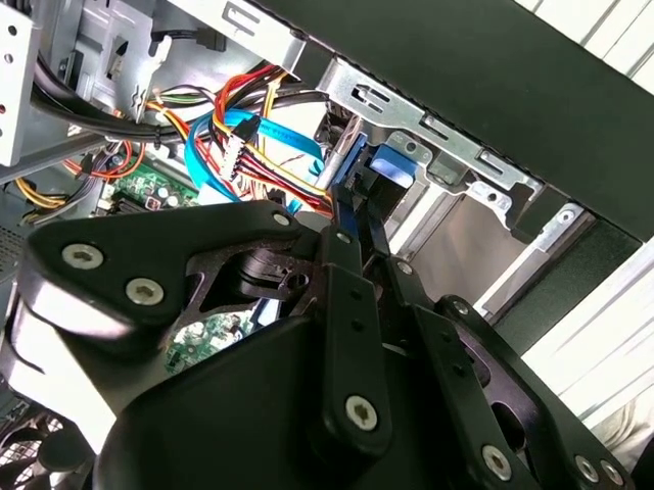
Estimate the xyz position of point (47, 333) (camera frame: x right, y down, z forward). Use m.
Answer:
(-0.046, 0.015, 0.067)

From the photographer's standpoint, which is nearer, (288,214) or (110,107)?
(288,214)

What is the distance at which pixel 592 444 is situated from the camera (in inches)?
3.43

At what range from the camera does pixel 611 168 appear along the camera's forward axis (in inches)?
4.99

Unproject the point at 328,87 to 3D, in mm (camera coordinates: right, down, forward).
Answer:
(1, -51, 132)

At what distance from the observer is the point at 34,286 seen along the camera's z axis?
0.212ft

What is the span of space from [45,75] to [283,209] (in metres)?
0.152

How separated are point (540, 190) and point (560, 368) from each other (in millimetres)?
309

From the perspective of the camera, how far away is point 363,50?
12.1 cm

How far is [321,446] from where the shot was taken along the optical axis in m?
0.061

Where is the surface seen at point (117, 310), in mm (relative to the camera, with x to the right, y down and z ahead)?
(-33, 11, 64)

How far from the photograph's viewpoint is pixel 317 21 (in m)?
0.119

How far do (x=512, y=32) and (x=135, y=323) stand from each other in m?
0.121

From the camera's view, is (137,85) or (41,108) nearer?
(41,108)

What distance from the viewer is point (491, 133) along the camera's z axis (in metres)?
0.127

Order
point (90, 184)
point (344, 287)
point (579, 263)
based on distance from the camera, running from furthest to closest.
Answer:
1. point (90, 184)
2. point (579, 263)
3. point (344, 287)

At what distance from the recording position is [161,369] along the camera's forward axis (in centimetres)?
7.1

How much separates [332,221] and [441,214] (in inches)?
7.85

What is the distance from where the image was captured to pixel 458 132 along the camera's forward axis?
132 mm

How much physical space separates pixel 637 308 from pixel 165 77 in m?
0.425

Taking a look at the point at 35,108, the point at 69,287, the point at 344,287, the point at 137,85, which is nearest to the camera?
the point at 69,287

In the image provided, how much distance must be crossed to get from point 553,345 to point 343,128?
0.281 meters

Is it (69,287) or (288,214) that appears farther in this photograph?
(288,214)
